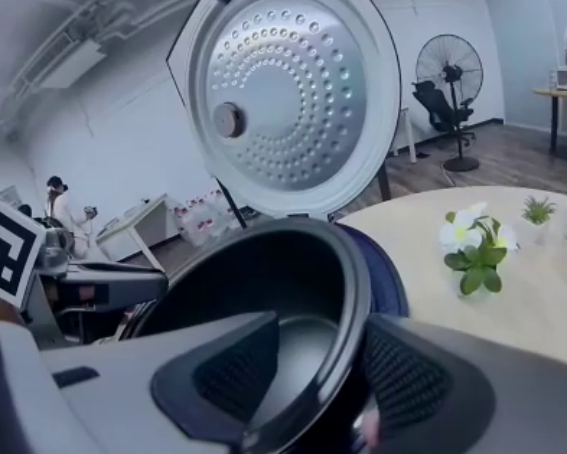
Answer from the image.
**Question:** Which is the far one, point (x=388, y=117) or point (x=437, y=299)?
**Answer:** Probably point (x=437, y=299).

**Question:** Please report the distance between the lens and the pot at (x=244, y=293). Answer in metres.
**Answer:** About 0.187 m.

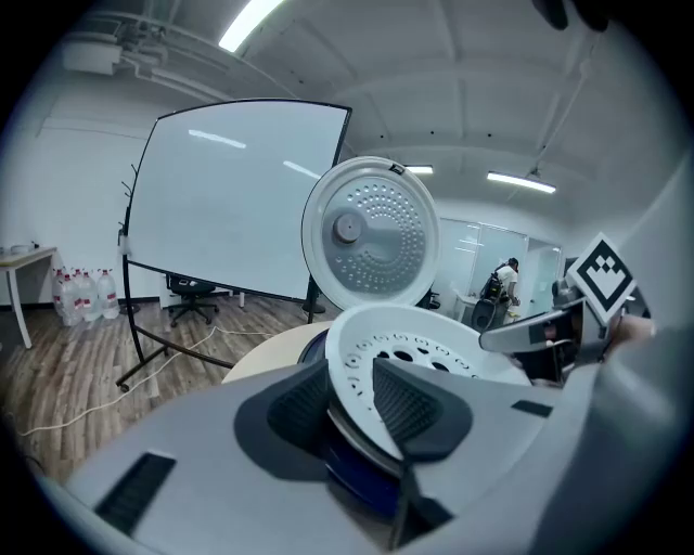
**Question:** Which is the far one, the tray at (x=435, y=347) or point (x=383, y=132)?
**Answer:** Probably point (x=383, y=132).

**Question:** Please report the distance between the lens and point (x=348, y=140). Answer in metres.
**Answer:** About 3.171 m.

